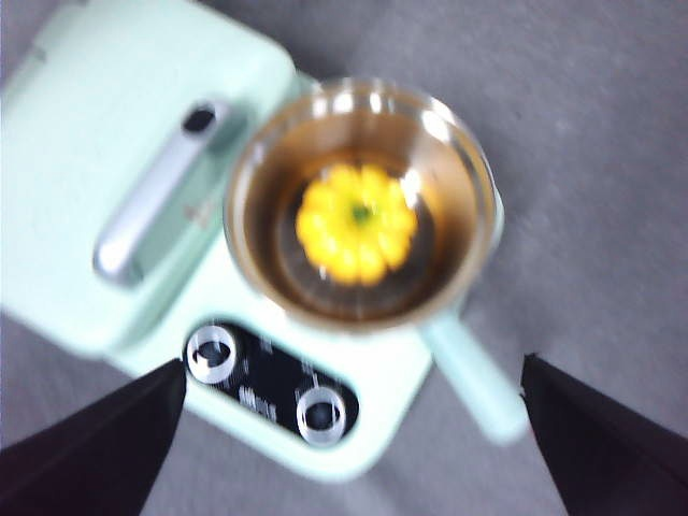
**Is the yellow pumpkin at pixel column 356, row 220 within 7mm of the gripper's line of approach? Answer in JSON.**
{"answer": false}

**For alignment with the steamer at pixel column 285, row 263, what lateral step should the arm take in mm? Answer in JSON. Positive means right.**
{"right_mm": -44}

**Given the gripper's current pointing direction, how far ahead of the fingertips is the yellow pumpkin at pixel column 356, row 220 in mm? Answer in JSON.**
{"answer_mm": 190}

